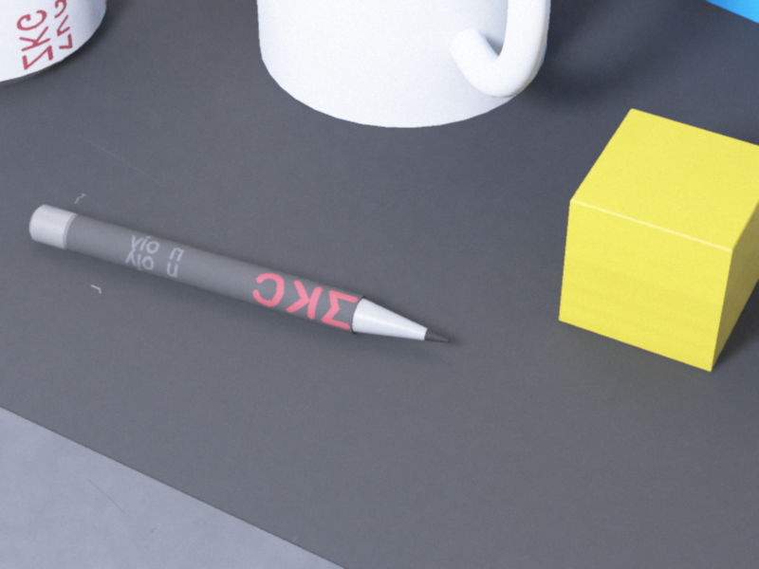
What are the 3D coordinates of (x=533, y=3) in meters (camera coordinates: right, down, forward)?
(0.036, -0.067, 0.425)

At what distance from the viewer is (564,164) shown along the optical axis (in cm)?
47.7

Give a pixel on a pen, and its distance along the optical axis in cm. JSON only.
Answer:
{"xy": [221, 275], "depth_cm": 43.3}

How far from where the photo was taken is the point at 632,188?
41.1cm

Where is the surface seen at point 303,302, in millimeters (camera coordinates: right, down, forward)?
(-18, 4, 427)

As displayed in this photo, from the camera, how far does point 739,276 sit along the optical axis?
1.363ft

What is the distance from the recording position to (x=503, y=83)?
0.449 meters

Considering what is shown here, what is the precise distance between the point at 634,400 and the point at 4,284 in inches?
6.15

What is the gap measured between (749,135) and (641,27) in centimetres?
5.5

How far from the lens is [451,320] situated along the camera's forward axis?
0.434m

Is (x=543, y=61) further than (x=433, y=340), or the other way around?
(x=543, y=61)

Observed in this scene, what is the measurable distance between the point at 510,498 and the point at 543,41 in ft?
0.374

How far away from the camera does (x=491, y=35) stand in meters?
0.477

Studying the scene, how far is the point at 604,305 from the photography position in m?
0.423

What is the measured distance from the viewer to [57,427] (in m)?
0.409

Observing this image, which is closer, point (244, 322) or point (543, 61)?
point (244, 322)

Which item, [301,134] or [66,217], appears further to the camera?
[301,134]
